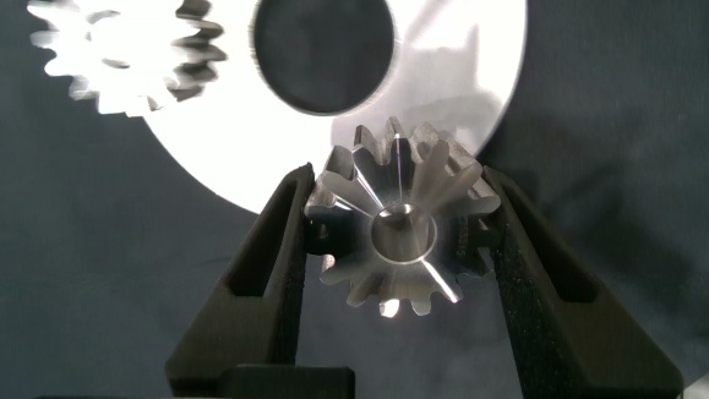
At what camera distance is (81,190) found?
0.555 feet

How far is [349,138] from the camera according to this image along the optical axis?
156 mm

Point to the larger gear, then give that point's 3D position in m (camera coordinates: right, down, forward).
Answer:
(402, 236), at (0.012, 0.010, 0.102)

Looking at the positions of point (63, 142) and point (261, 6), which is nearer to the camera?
point (261, 6)

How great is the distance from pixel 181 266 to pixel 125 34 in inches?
3.99

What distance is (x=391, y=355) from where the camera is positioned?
8.01 inches

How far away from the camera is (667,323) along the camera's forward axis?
19.5 centimetres

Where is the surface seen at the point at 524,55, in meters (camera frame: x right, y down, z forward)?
(0.064, -0.054, 0.147)

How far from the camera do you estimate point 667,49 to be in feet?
0.486

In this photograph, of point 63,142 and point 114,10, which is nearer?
point 114,10

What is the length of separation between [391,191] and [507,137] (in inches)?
3.24

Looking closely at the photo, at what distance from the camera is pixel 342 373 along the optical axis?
0.066 m

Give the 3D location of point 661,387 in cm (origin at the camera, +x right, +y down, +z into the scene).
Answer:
(5.2, 3.2, 6.6)

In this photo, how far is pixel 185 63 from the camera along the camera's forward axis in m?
0.131

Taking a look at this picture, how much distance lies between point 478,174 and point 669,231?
137 mm

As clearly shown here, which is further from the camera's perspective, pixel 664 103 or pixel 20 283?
pixel 20 283

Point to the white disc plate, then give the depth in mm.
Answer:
(462, 45), 143 mm

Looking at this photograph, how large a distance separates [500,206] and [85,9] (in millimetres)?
136

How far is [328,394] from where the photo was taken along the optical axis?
6.6cm
